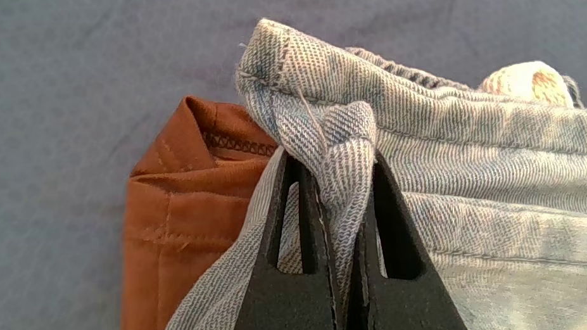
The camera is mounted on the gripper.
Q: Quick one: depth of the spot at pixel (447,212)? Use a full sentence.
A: The z-distance from the camera to the spot at pixel (447,212) is 149mm.
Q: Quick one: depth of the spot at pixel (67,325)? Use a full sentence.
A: The z-distance from the camera to the spot at pixel (67,325) is 161mm.
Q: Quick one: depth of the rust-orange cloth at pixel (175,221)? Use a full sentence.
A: The z-distance from the camera to the rust-orange cloth at pixel (175,221) is 167mm.
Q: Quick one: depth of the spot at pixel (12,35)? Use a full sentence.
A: The z-distance from the camera to the spot at pixel (12,35) is 180mm.
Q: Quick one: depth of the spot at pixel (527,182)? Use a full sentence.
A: The z-distance from the camera to the spot at pixel (527,182) is 166mm.
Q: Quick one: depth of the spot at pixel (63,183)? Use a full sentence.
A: The z-distance from the camera to the spot at pixel (63,183) is 172mm.
